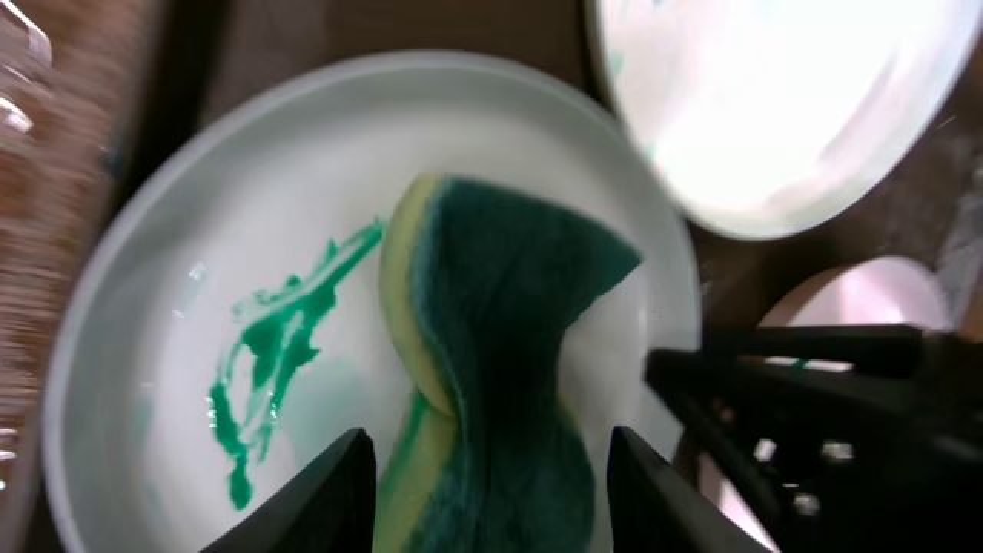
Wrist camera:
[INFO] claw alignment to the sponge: Right by 3 millimetres and up by 20 millimetres
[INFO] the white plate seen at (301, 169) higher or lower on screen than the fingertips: Higher
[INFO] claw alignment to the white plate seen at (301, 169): Left by 51 millimetres and up by 40 millimetres
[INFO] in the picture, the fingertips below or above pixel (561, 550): Above
